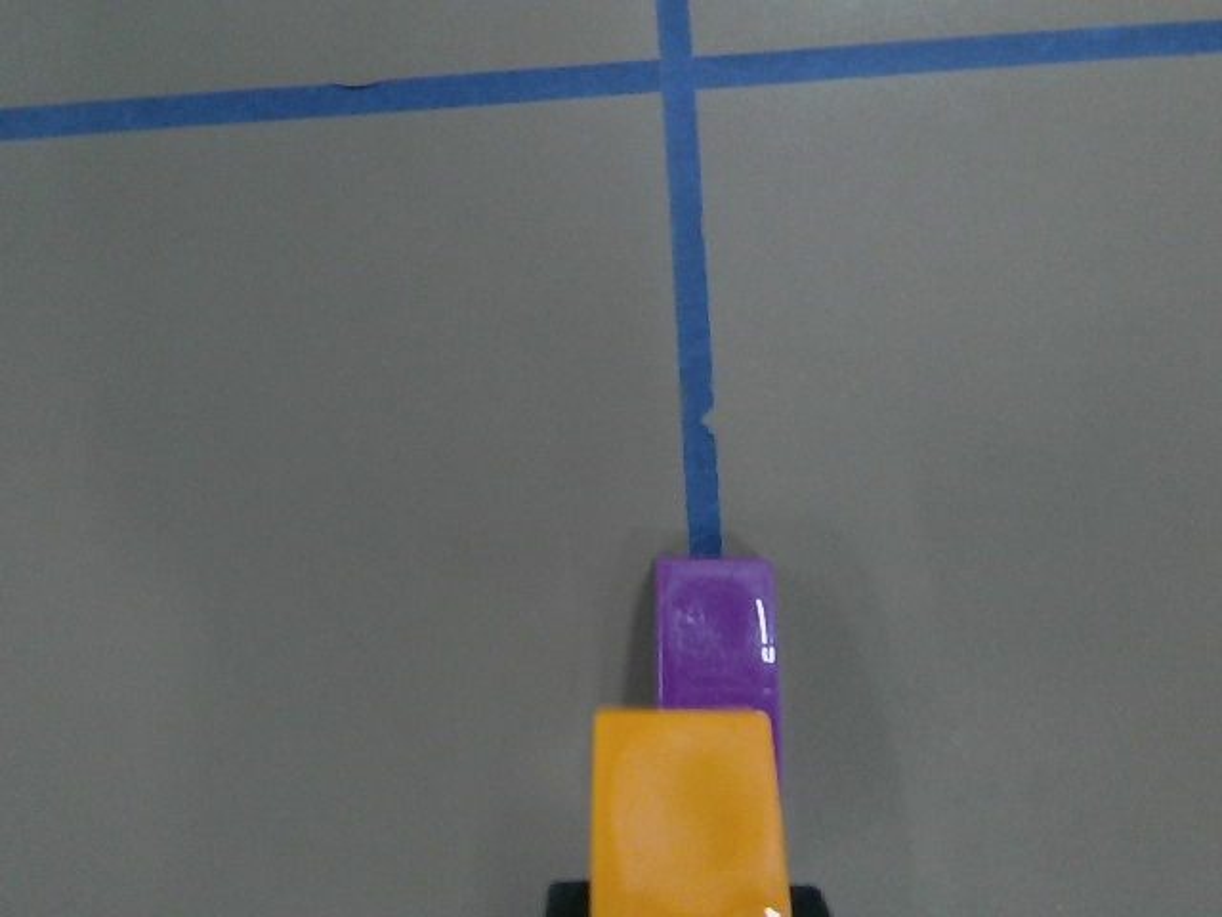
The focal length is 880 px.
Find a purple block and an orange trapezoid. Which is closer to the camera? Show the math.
Purple block: pixel (716, 627), depth ≈ 22.8 cm
Orange trapezoid: pixel (688, 805), depth ≈ 15.0 cm
Compare the depths: 15.0 < 22.8
Answer: orange trapezoid
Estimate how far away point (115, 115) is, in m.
0.27
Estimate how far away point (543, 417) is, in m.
0.26
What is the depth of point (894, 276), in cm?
25.9
